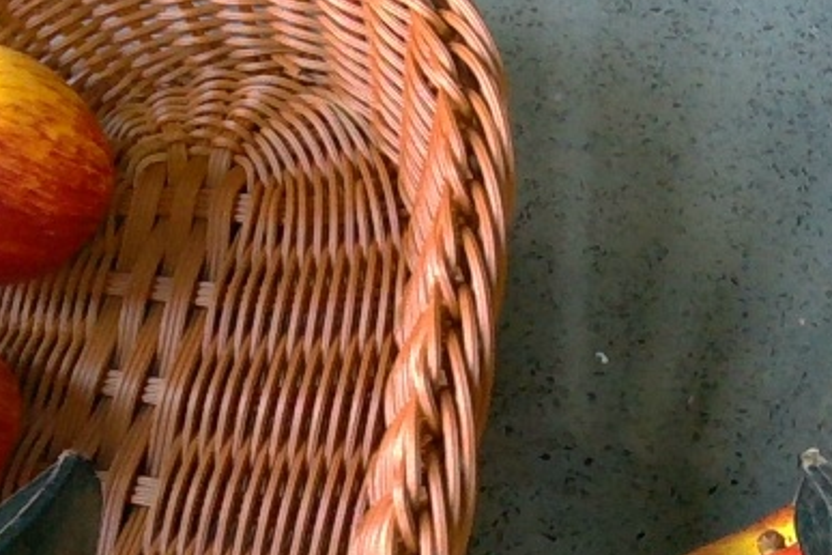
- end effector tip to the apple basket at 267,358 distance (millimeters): 159
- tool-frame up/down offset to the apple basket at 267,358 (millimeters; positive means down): 73
